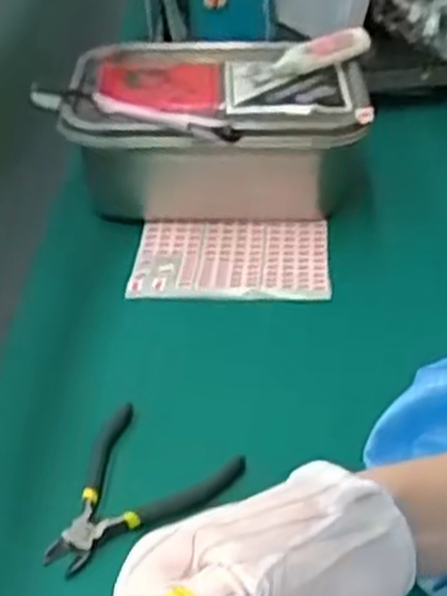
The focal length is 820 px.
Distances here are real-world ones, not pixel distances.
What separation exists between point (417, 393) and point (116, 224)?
0.33 m

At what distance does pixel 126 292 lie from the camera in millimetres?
631

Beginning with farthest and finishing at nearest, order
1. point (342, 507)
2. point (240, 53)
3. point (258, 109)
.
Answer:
point (240, 53) > point (258, 109) > point (342, 507)

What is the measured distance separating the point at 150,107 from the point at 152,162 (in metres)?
0.04

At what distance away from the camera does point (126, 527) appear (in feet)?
1.45

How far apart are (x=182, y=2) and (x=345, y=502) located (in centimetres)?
70.3

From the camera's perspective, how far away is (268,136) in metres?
0.64

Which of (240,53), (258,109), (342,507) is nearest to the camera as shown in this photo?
(342,507)

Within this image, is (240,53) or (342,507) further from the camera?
(240,53)

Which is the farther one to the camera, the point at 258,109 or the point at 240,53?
the point at 240,53

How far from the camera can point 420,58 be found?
0.85 meters

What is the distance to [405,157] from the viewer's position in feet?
2.47

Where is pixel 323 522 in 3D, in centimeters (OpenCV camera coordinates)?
(3.5, 7.8, 27.4)

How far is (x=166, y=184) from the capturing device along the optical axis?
2.214 feet

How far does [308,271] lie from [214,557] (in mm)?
401

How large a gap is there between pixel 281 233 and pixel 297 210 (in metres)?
0.04

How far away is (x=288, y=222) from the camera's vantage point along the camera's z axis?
0.69m

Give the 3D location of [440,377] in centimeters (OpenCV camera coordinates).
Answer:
(11.5, 4.3, 43.2)

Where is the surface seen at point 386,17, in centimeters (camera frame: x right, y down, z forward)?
(16.3, -27.4, 87.5)

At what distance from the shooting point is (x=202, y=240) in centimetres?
67.9

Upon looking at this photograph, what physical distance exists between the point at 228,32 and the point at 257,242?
1.032 feet

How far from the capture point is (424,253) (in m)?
0.70
